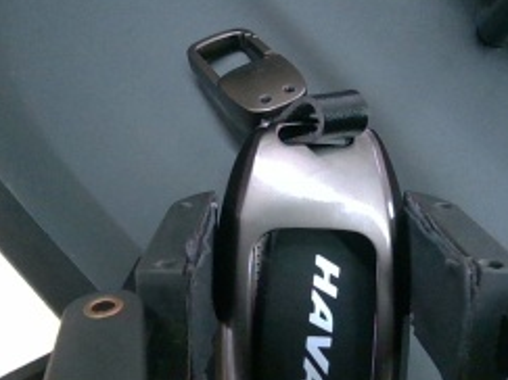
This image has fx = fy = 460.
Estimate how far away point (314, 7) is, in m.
0.144
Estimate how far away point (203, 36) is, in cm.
14.3
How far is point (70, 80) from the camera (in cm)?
14.2
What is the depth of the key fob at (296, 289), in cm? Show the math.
Actual size: about 3.6 cm
Endpoints: (216, 289), (404, 289)
Apparent size = 404 - 216 = 188 px
Distance from the camera = focal length * actual size / apparent size = 460 * 3.6 / 188 = 8.8 cm
